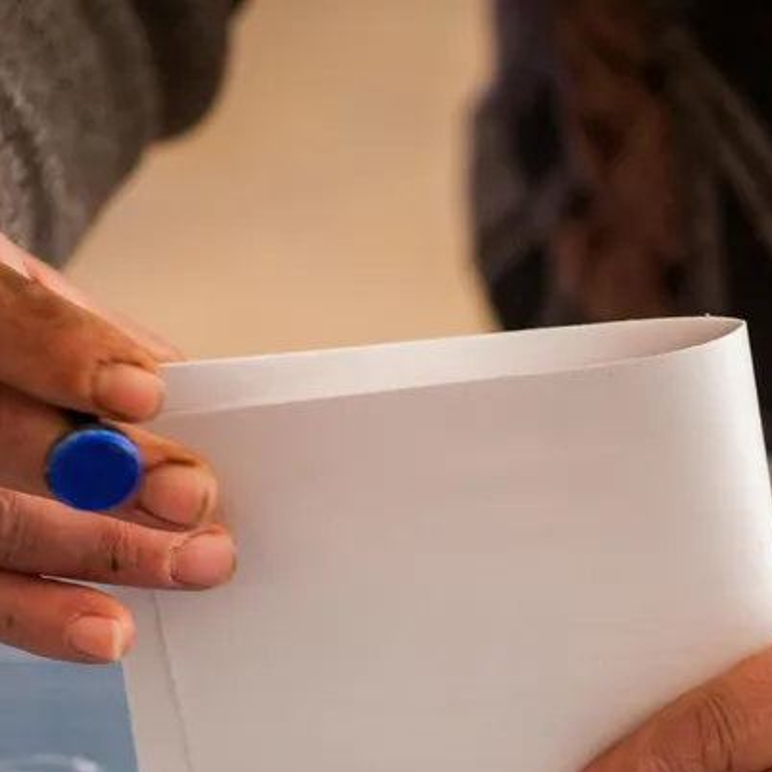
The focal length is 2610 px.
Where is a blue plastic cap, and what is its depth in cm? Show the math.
Position in the image: (95, 469)
Opposite edges: (47, 473), (141, 465)
Size in pixels = √((141 − 47)² + (473 − 465)²) = 94 px
Real size ≈ 2.0 cm
Distance from the camera = focal length × real size / size in pixels = 2610 × 2.0 / 94 = 55.5 cm
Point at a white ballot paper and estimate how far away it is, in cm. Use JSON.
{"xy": [442, 625], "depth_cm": 59.0}
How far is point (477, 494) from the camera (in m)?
0.578
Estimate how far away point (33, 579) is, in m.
0.606
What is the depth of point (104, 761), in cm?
69.0
